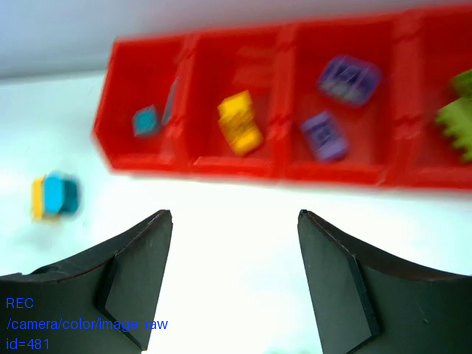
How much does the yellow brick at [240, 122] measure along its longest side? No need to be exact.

0.07 meters

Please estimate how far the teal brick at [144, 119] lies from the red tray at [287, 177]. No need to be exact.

0.23 meters

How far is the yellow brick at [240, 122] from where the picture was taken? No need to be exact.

0.36 meters

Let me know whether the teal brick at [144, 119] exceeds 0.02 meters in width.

Yes

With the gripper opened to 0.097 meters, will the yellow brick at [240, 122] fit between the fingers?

Yes

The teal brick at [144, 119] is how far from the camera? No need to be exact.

0.42 meters

